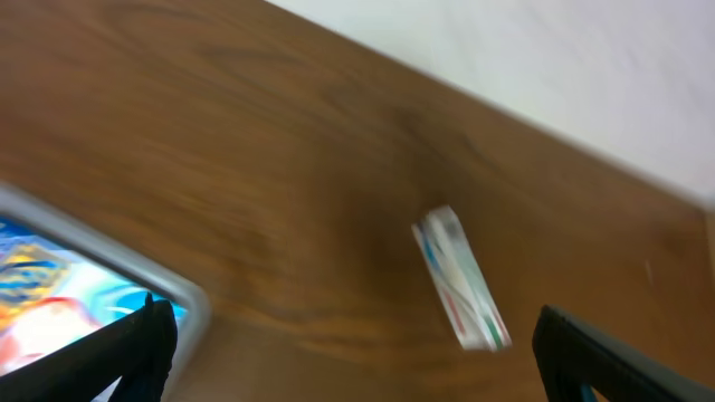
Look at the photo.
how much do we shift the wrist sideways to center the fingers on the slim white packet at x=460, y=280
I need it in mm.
92 right

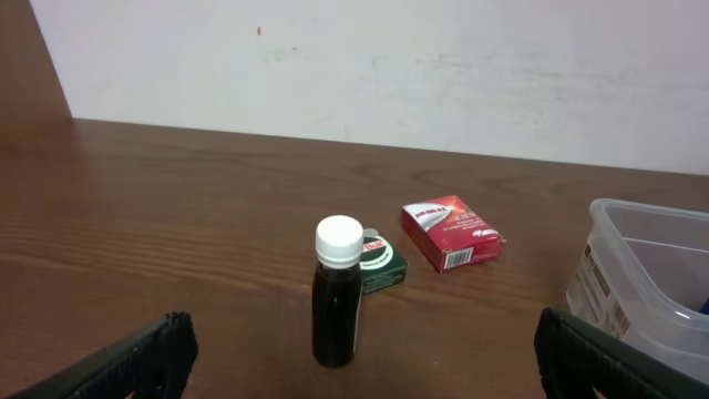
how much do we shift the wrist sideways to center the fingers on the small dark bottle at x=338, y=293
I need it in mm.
10 left

